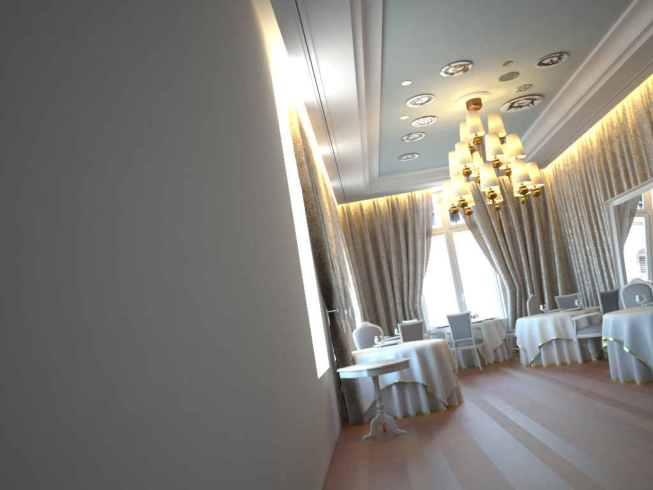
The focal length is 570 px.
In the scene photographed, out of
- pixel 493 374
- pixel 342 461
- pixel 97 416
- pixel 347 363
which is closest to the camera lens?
pixel 97 416

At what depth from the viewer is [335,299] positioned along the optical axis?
7.46 metres

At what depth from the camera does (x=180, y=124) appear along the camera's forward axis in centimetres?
228

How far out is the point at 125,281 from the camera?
4.98 feet

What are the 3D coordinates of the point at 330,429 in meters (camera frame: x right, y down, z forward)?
(0.04, 1.88, 5.78)

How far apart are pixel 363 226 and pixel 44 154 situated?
1236 centimetres

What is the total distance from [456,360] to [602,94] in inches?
206

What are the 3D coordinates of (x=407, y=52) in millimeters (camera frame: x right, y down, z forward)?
(978, -2314, 6805)

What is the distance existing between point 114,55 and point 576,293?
37.9ft

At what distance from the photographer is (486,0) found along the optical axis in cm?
591

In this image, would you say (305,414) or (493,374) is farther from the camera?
(493,374)

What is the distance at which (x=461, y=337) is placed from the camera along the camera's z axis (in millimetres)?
10747

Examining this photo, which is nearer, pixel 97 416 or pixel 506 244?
pixel 97 416

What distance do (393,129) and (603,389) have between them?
5.11m

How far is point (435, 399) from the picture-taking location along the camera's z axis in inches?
282

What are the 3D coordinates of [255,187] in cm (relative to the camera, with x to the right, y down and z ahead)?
(-48, -39, 380)

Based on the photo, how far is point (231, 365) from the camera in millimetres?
2432

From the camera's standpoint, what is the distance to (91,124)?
4.84ft

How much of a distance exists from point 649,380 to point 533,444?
2.89m

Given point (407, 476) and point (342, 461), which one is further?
point (342, 461)

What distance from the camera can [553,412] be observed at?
5.91 metres

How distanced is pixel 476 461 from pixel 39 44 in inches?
172

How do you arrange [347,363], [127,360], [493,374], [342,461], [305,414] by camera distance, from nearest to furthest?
[127,360] < [305,414] < [342,461] < [347,363] < [493,374]
